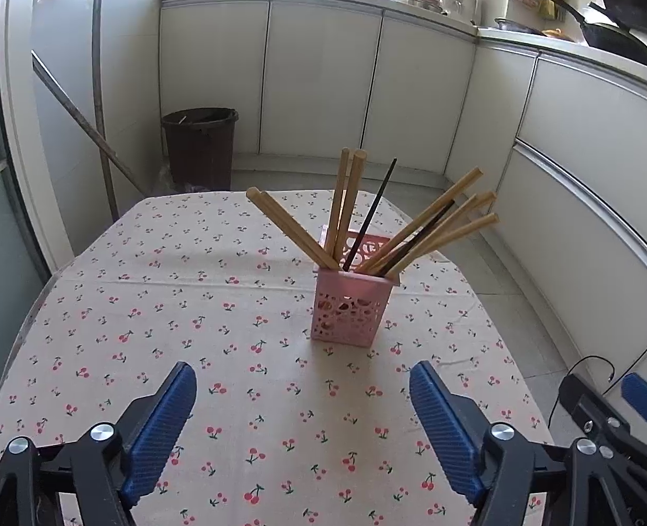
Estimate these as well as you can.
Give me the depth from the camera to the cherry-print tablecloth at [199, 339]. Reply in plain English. The camera's distance to the cherry-print tablecloth at [199, 339] comes out to 32.1cm.
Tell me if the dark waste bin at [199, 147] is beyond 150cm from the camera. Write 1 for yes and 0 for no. 0
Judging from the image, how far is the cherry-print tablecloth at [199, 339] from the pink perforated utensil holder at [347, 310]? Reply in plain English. Going straight from the cherry-print tablecloth at [199, 339] to the pink perforated utensil holder at [347, 310] covers 15.9cm.
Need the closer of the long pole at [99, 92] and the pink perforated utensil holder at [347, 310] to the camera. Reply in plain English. Looking at the long pole at [99, 92] and the pink perforated utensil holder at [347, 310], the camera sits closer to the pink perforated utensil holder.
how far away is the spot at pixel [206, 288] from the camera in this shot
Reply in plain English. From where the picture was taken, the spot at pixel [206, 288] is about 38.3cm away.
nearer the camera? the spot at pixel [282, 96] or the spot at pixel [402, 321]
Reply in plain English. In the comparison between the spot at pixel [282, 96] and the spot at pixel [402, 321], the closer to the camera is the spot at pixel [402, 321].
